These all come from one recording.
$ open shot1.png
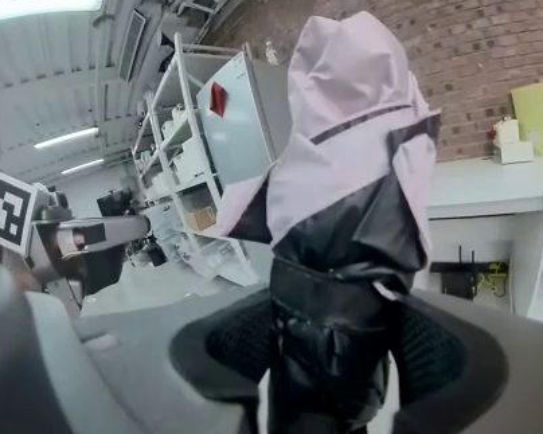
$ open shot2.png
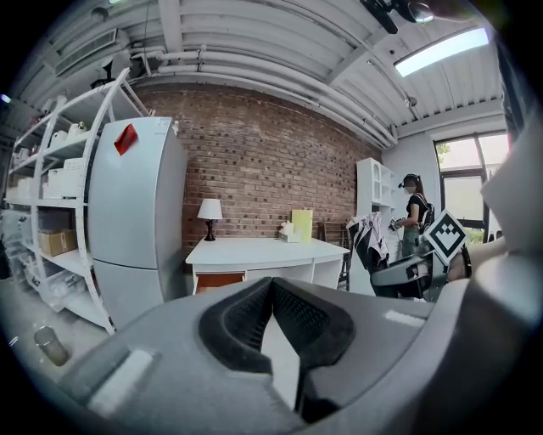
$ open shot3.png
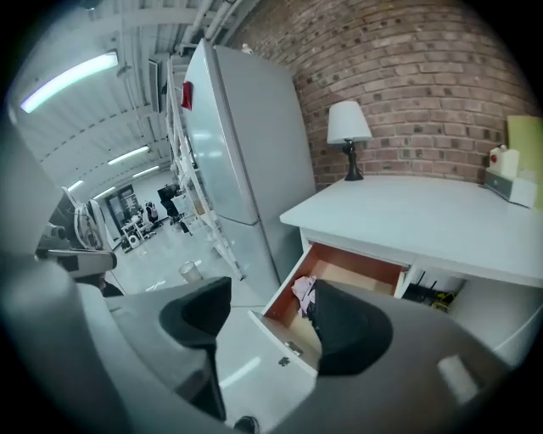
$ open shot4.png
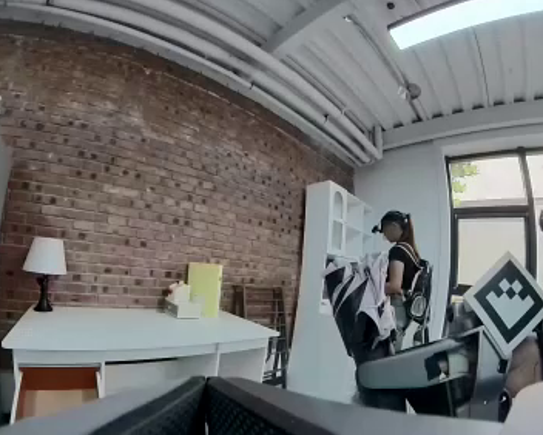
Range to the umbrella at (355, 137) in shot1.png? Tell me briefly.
Looks like 2.9 inches.
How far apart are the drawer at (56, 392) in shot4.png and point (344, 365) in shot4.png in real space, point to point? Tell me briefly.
approx 75.9 inches
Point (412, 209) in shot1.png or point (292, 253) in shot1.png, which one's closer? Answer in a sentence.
Point (412, 209) in shot1.png is closest.
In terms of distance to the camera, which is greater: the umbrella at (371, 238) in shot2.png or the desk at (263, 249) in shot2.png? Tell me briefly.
the desk
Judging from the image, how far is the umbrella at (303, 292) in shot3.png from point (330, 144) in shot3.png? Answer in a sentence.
The distance is about 31.1 inches.
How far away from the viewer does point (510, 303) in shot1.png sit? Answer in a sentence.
I'd estimate 21.2 inches.
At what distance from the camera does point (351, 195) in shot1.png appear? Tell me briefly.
2.9 inches.
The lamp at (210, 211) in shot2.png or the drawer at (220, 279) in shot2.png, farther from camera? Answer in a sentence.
The farther one is the lamp.
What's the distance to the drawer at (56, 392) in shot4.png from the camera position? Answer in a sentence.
It's roughly 17.2 inches from the lens.
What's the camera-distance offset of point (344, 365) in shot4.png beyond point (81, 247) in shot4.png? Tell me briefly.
27.9 inches farther.
